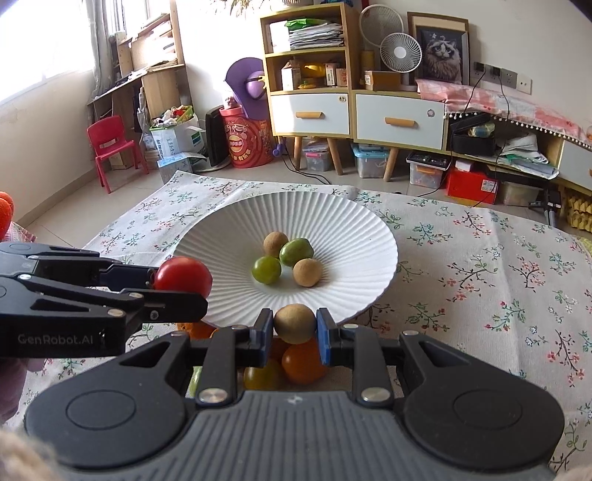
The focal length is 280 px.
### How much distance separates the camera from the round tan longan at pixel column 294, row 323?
approximately 5.2 in

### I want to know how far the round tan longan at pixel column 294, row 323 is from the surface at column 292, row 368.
approximately 2.5 in

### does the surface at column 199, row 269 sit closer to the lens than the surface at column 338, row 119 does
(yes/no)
yes

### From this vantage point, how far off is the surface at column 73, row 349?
approximately 2.9 in

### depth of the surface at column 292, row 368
approximately 6.9 in

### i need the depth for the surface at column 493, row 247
approximately 10.4 in

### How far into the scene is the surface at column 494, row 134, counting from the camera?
approximately 30.8 in

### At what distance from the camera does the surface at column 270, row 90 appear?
approximately 43.1 in

